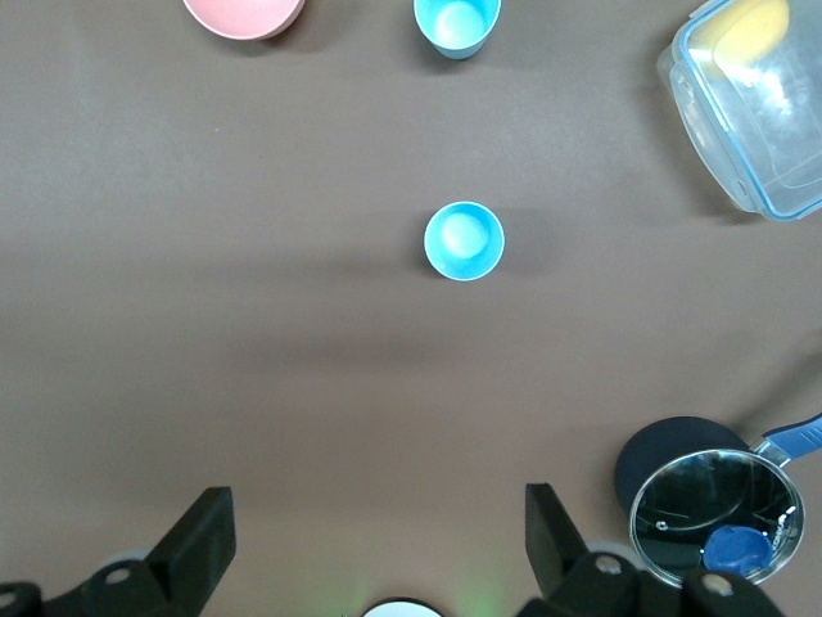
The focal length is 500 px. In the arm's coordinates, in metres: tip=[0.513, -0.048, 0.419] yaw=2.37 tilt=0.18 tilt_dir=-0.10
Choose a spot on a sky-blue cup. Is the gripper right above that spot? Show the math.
Sky-blue cup: pixel (464, 243)
Going straight down, the gripper lands at: (452, 280)
Gap right in the picture ≈ 0.014 m
Gap up in the picture ≈ 0.044 m
Picture right, in the arm's axes = (cos(yaw), sin(yaw)) = (cos(2.37), sin(2.37)) = (-0.717, 0.697)
Picture up, in the arm's axes = (-sin(yaw), cos(yaw)) = (-0.697, -0.717)
Move = gap right × picture right + gap up × picture up = 0.014 × (-0.717, 0.697) + 0.044 × (-0.697, -0.717) = (-0.041, -0.022) m
Goal = tip + move = (0.513, -0.048) + (-0.041, -0.022) = (0.472, -0.070) m
Length of the move = √((-0.041)² + (-0.022)²) = 0.047 m
Lined up (within 0.02 m)? 0.047 ≥ 0.02, so no
